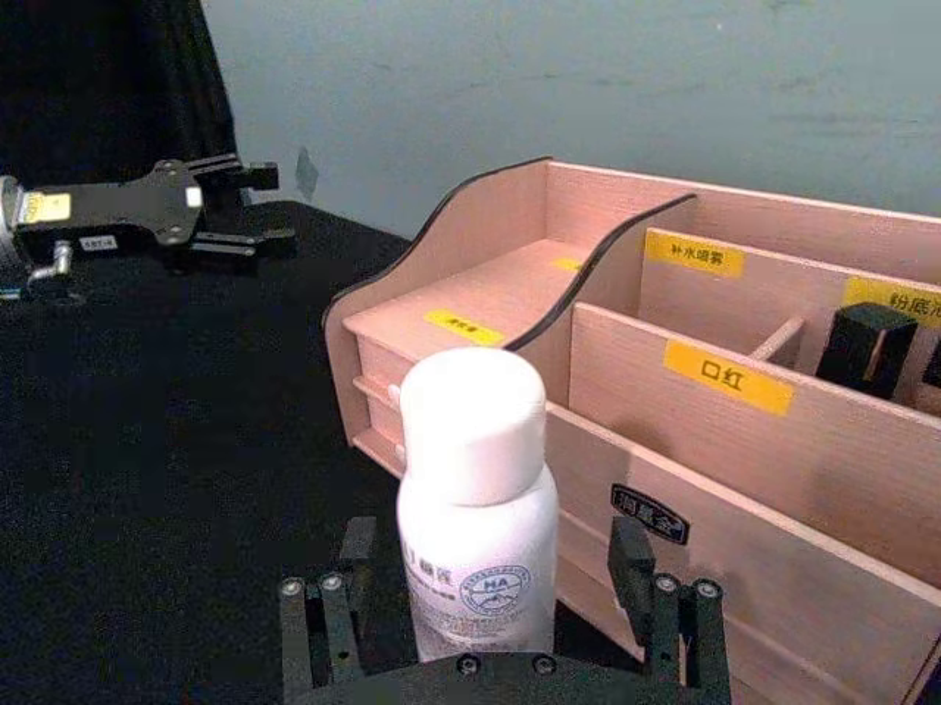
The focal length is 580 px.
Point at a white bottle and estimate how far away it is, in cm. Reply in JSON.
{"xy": [478, 500], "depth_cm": 13.8}
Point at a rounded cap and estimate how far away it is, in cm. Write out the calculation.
Position in the image: (472, 403)
Endpoints: (472, 348), (472, 504)
Span in pixels = 504 - 348 = 156 px
Actual span ~ 3.9 cm
Distance from the camera = focal length * actual span / span in pixels = 580 * 3.9 / 156 = 14.5 cm
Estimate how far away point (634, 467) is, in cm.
20.0
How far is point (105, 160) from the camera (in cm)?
82.4
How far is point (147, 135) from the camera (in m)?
0.86
